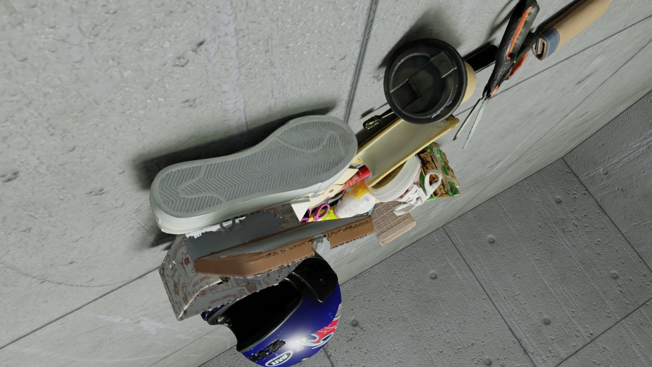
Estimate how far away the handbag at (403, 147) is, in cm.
74.3
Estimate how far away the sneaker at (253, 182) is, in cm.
51.8
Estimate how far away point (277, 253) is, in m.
0.528
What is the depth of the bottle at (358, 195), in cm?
89.4
